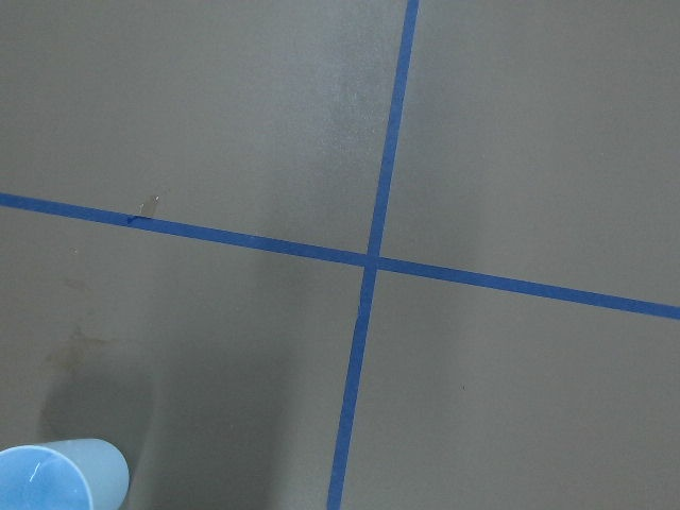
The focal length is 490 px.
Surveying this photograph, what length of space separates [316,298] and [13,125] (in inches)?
11.15

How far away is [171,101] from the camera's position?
408mm

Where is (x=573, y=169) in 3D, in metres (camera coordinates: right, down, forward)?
(0.198, -0.071, 0.416)

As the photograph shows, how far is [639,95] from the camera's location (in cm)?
43.3

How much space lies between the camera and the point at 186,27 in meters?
0.421

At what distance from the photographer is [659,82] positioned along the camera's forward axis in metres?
0.436

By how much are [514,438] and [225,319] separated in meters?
0.239

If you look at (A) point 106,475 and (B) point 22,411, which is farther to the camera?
(B) point 22,411

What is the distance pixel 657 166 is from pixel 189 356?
1.376 feet

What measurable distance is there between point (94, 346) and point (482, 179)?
0.335m

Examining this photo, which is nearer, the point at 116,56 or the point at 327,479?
the point at 327,479

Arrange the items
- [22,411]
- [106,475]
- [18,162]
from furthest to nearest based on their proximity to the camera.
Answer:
[18,162] → [22,411] → [106,475]

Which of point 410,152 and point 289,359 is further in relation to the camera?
point 410,152

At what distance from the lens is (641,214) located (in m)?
0.412

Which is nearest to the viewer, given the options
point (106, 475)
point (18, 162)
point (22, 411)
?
point (106, 475)

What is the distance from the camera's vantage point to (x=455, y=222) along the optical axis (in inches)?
15.83

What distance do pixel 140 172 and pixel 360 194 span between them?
0.586ft

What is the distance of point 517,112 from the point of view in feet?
1.389

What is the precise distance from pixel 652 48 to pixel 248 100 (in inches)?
14.46

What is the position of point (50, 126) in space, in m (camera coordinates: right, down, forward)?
(-0.236, -0.103, 0.398)

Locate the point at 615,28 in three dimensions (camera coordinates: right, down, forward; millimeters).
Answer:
(251, -205, 444)

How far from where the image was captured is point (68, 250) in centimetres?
38.0

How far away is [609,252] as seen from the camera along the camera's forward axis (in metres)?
0.404
